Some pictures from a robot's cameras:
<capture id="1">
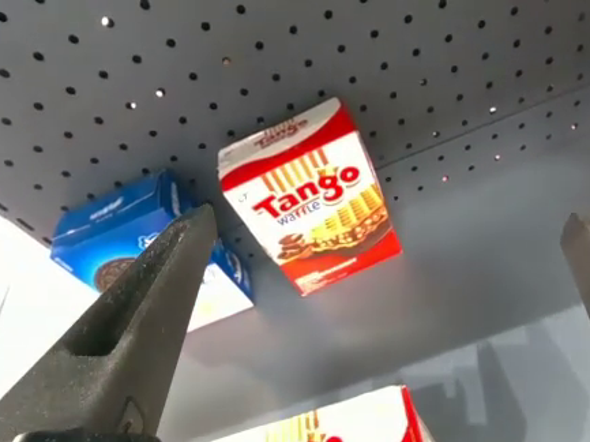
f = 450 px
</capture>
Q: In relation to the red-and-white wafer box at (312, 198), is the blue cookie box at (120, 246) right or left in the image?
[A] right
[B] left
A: B
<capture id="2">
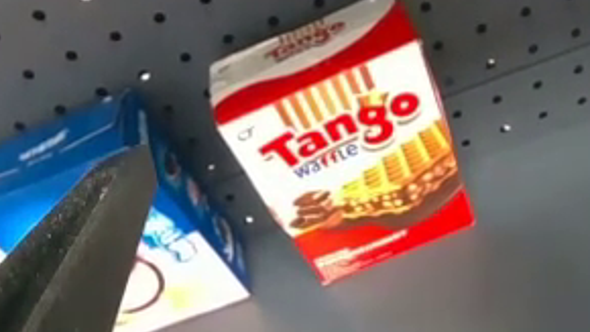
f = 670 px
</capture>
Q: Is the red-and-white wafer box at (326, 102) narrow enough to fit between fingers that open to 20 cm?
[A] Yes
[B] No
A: A
